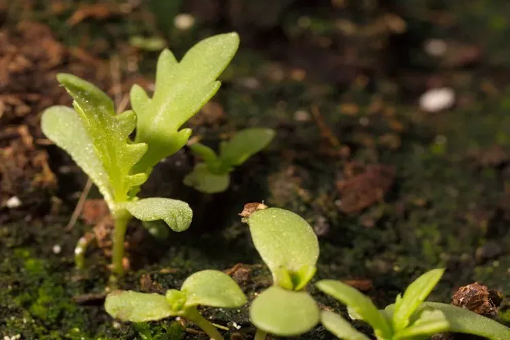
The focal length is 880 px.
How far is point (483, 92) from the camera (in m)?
0.148
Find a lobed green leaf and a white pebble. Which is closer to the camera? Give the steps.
Lobed green leaf: at (179, 95), depth ≈ 9.7 cm
White pebble: at (437, 99), depth ≈ 14.3 cm
Comparison: 9.7 < 14.3
Answer: lobed green leaf
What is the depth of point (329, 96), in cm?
13.8
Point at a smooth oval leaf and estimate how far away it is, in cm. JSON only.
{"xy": [75, 144], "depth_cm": 10.1}
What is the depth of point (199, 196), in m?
0.110
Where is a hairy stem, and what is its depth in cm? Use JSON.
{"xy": [119, 243], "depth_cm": 10.0}
